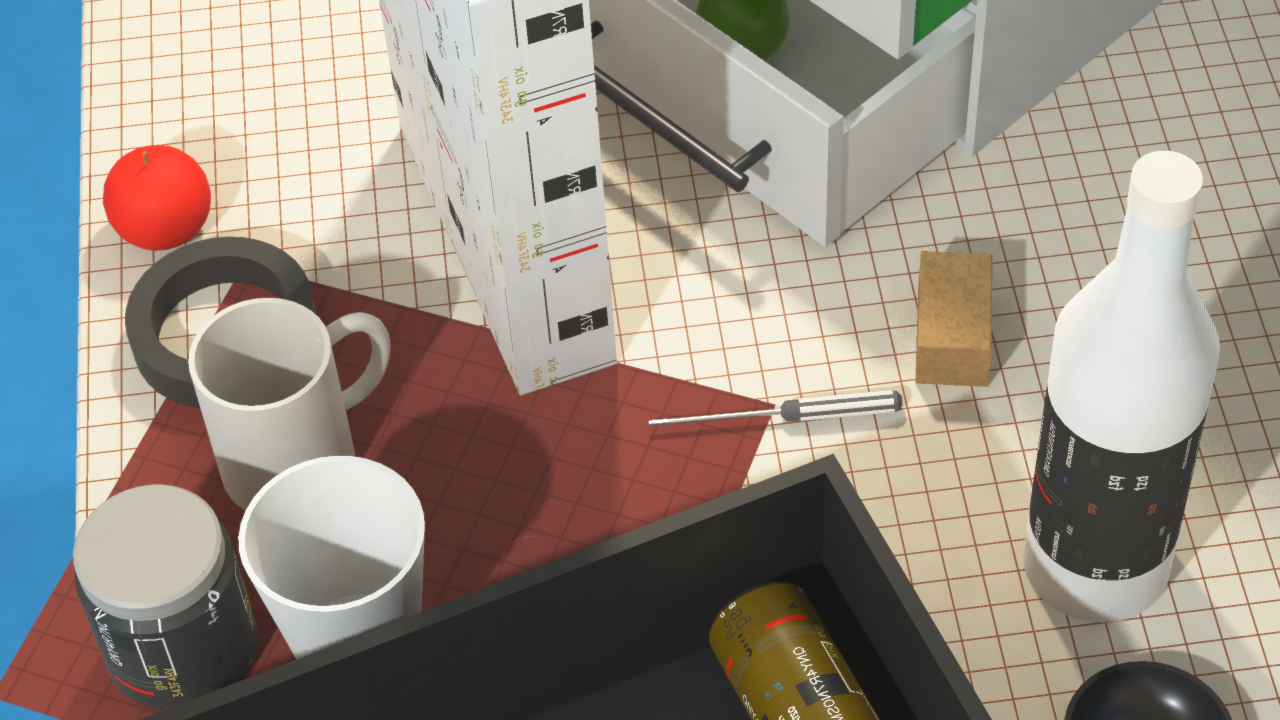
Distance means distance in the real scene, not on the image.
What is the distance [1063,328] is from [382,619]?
1.159 ft

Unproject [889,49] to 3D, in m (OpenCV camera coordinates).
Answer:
(0.136, -0.169, 1.399)

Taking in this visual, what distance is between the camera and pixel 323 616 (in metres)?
1.221

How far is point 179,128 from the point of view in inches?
61.18

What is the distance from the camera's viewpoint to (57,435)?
7.587ft

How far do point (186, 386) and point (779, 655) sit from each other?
1.273ft

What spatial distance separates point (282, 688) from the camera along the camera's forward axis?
3.874 feet

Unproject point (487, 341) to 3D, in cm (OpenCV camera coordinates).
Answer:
(-8.6, -1.0, 144.4)

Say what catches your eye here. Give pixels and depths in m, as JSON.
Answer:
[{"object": "box", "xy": [954, 319], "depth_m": 1.397}, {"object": "bottle", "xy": [1124, 411], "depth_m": 1.174}]

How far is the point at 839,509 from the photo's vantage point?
123.4 centimetres

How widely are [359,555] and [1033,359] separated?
389 mm

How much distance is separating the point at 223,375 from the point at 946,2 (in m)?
0.441

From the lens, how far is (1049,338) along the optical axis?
143.0 cm

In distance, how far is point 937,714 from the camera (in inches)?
47.16

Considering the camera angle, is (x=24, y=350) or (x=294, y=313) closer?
(x=294, y=313)

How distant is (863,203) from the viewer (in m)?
1.473

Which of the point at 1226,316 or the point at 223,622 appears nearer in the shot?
the point at 223,622

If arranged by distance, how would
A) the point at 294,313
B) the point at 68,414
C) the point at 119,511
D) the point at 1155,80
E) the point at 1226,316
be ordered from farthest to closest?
the point at 68,414 → the point at 1155,80 → the point at 1226,316 → the point at 294,313 → the point at 119,511
